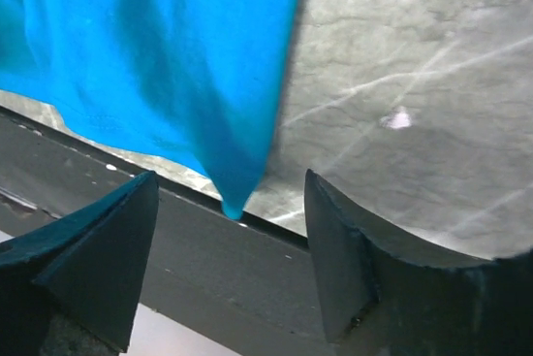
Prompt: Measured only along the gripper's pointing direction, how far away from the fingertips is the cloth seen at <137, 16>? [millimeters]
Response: roughly 37 millimeters

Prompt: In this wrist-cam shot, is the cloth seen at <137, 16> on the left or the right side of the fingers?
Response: left

